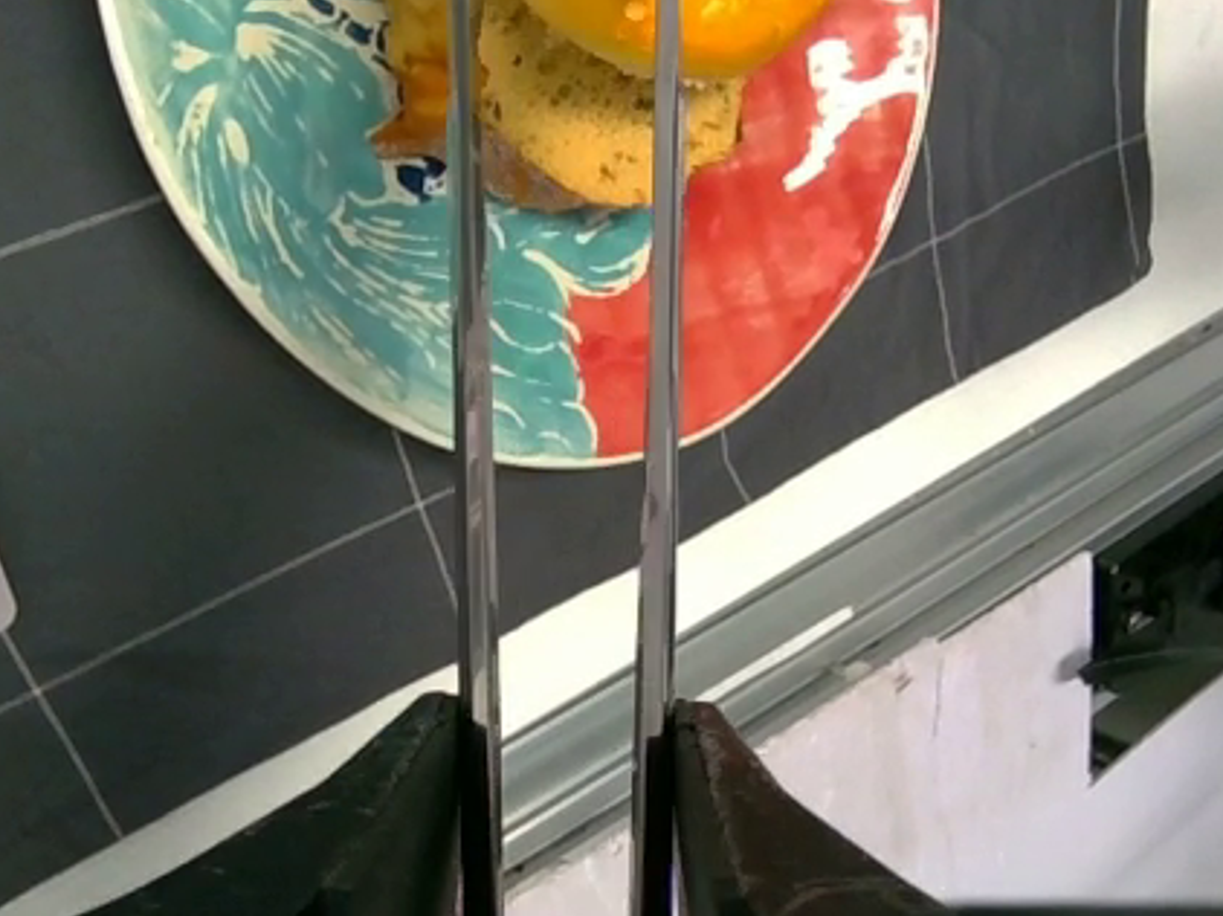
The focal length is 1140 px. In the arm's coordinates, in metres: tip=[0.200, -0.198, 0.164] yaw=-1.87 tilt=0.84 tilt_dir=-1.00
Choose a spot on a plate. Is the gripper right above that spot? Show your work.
Plate: pixel (256, 79)
Spot straight below the gripper: (225, 523)
Gap right in the image ≈ 0.010 m
Gap up in the image ≈ 0.094 m
Image right, in the arm's axes = (cos(yaw), sin(yaw)) = (cos(-1.87), sin(-1.87)) = (-0.295, -0.956)
Image up, in the arm's axes = (-sin(yaw), cos(yaw)) = (0.956, -0.295)
Move = gap right * image right + gap up * image up = 0.010 * (-0.295, -0.956) + 0.094 * (0.956, -0.295) = (0.087, -0.037) m
Target = tip + move = (0.200, -0.198) + (0.087, -0.037) = (0.287, -0.235) m
Length of the move = sqrt(0.087^2 + (-0.037)^2) = 0.095 m
Lined up (within 0.02 m)? 0.095 >= 0.02, so no
